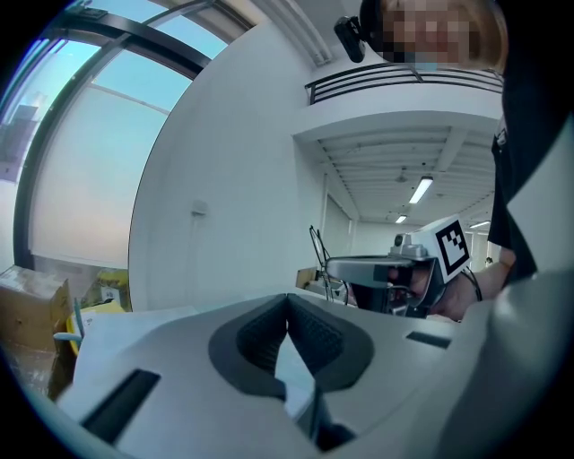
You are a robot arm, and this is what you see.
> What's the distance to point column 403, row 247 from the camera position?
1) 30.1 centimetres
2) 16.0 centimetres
2
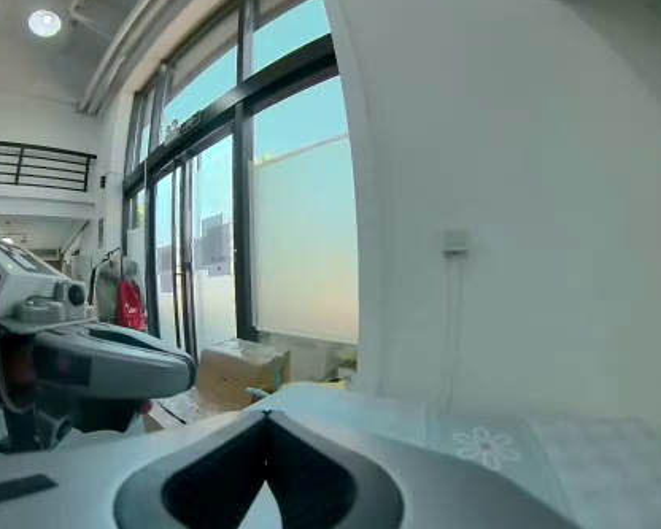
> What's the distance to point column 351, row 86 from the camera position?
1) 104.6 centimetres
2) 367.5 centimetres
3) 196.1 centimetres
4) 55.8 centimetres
1
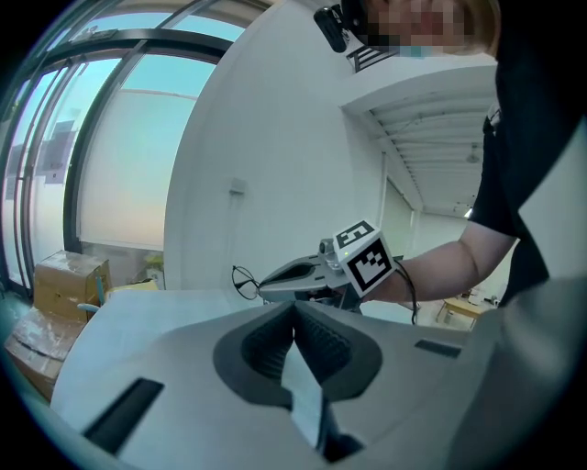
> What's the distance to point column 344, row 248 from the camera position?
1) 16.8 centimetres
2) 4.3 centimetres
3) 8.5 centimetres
1
